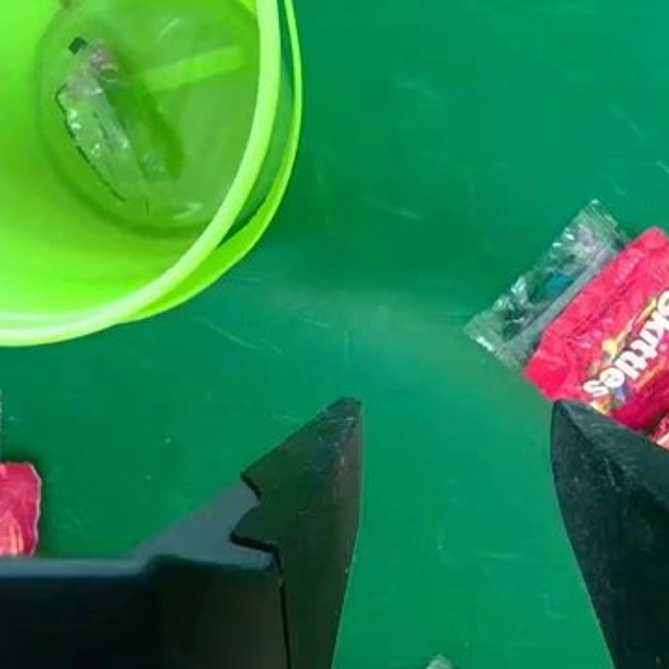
The gap between the jaw tips and the green cup at pixel (119, 103) is about 0.21 meters.
